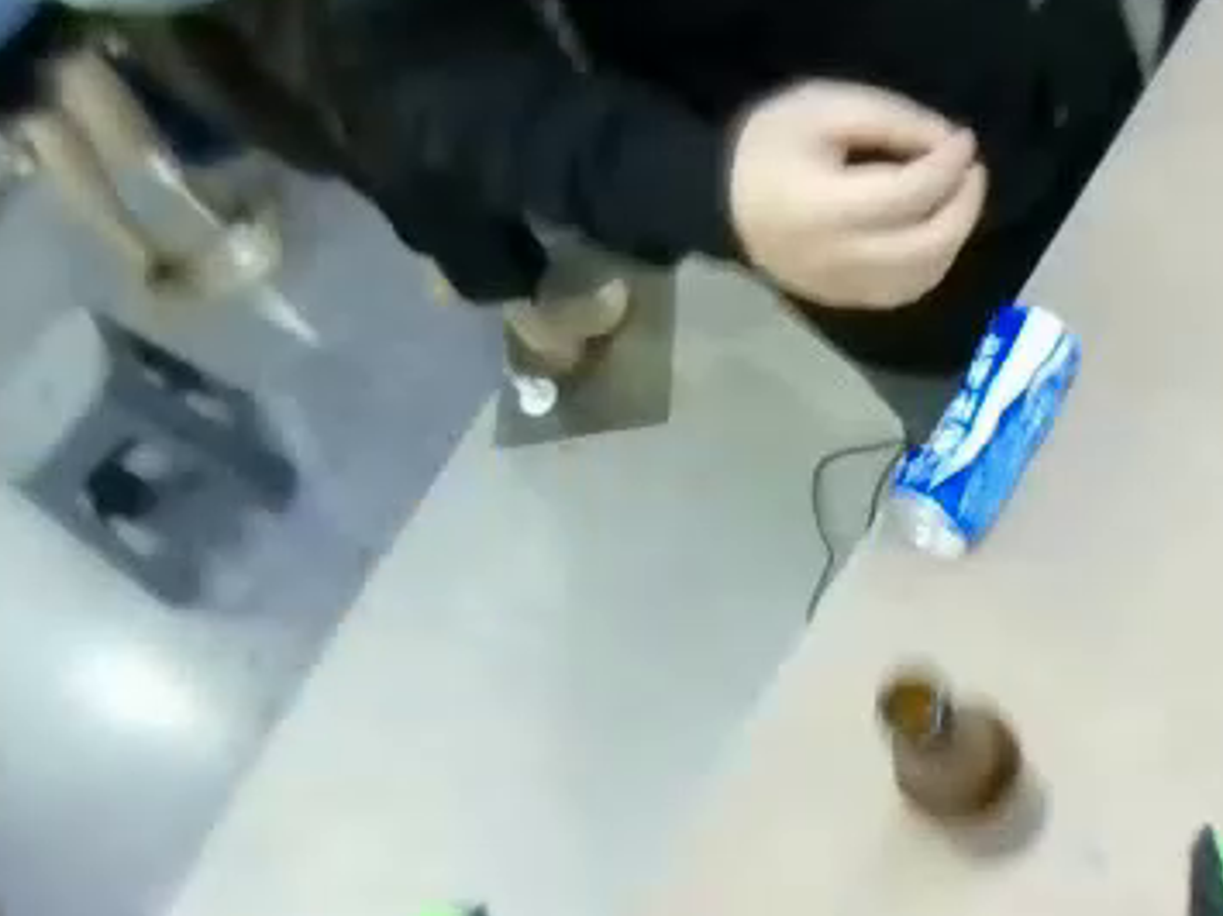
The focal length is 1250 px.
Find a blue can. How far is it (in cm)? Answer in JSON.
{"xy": [959, 476], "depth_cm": 60.5}
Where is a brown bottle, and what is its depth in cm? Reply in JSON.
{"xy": [959, 762], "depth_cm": 45.6}
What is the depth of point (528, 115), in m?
0.595
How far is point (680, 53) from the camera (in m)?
0.646
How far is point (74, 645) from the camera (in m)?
2.019
